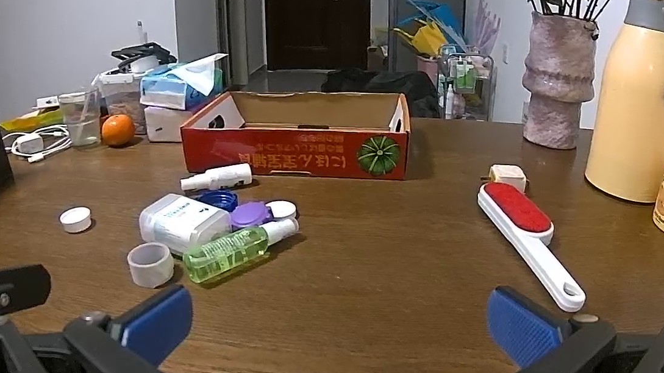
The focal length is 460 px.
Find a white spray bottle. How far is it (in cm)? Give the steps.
Pixel: (217, 178)
Opposite edges: (180, 185), (251, 173)
Span in the image = √((251 − 180)² + (185 − 173)²) = 72 px
Actual span ≈ 10.1 cm
Distance = focal length × actual span / span in the image = 460 × 10.1 / 72 = 64.5 cm
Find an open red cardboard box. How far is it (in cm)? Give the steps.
Pixel: (297, 153)
Opposite edges: (178, 133), (410, 137)
Span in the image = √((410 − 178)² + (137 − 133)²) = 232 px
Actual span ≈ 33.5 cm
Distance = focal length × actual span / span in the image = 460 × 33.5 / 232 = 66.4 cm
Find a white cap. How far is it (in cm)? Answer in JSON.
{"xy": [74, 220], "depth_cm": 49.9}
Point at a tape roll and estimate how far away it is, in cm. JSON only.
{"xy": [150, 266], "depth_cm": 40.7}
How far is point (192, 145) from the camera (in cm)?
64.8
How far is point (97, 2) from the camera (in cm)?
275.7
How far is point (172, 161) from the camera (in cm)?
71.2
